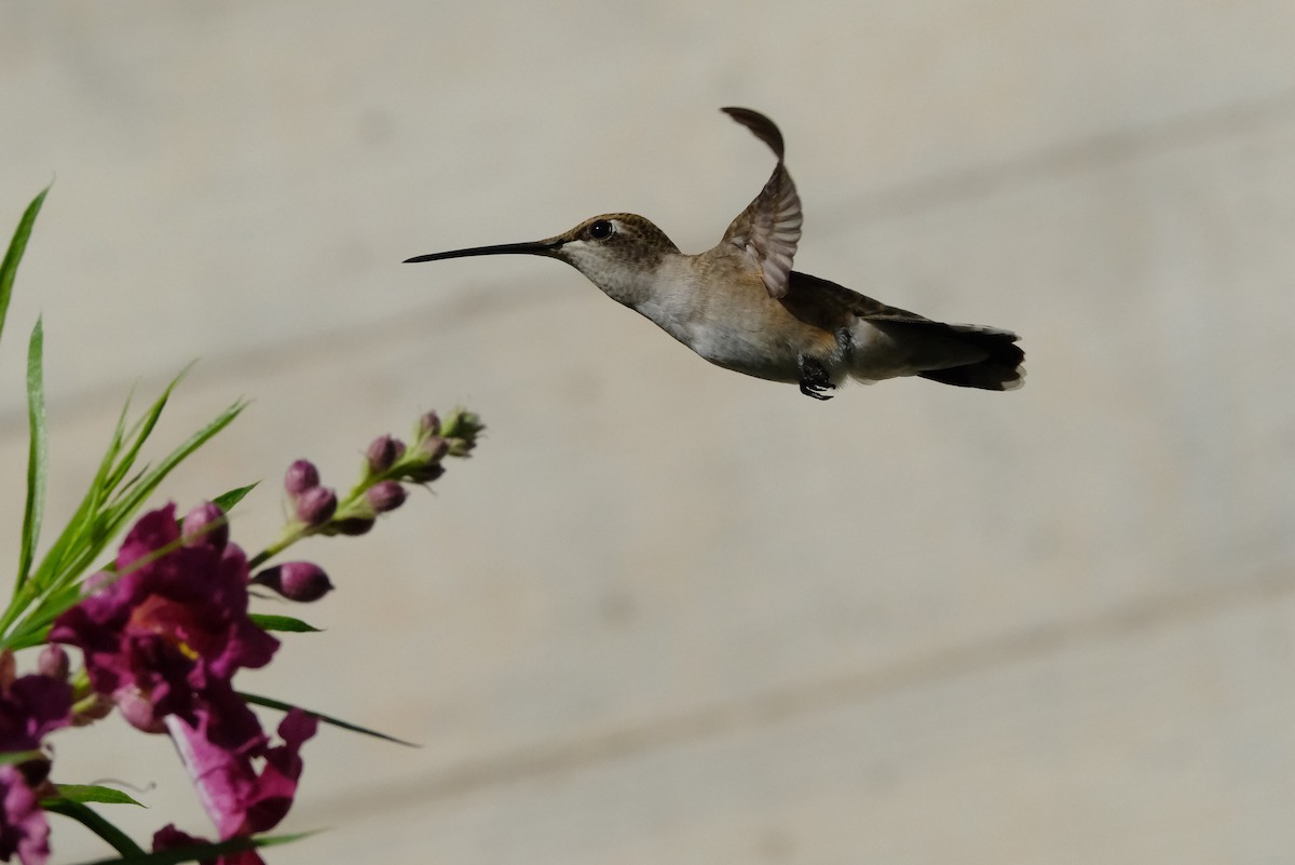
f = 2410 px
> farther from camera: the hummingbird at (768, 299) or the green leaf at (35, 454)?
That's the hummingbird.
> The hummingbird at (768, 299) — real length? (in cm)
I make the hummingbird at (768, 299) about 9.4 centimetres.
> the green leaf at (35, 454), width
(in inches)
It's about 0.1 inches across.
